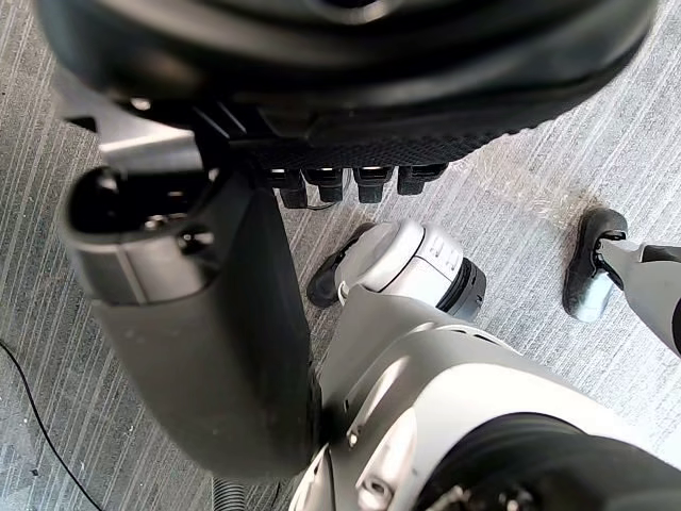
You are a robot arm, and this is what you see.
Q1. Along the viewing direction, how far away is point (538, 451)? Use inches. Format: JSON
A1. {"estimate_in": 3}

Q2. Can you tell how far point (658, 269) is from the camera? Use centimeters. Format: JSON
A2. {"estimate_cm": 38}

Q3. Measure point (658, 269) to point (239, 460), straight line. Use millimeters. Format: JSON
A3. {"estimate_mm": 506}

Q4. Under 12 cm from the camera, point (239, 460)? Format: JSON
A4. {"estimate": true}

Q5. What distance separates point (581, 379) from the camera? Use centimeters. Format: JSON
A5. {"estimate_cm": 59}

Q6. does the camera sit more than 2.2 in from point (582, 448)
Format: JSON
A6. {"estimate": true}

